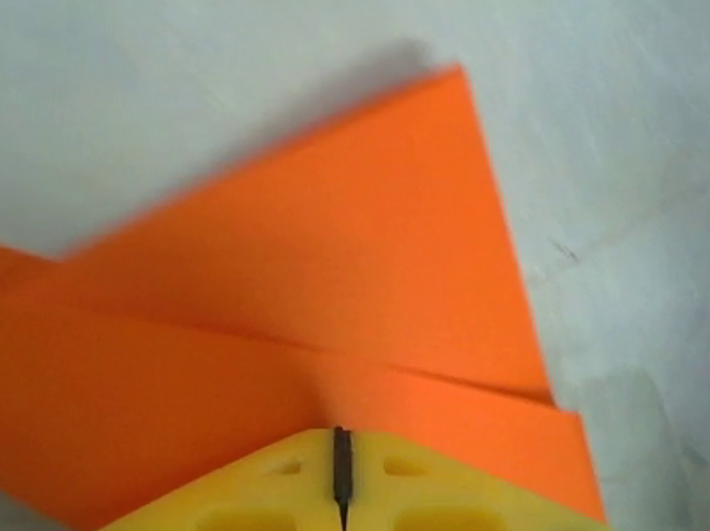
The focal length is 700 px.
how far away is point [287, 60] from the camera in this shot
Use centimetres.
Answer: Roughly 8.8 cm
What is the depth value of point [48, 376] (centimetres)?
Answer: Roughly 7.4 cm
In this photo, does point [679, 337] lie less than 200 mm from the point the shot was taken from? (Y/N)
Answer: Y
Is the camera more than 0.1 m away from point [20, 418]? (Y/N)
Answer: N
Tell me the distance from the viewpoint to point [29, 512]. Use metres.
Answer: Roughly 0.074 m
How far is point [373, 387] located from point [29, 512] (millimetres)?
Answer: Roughly 46 mm
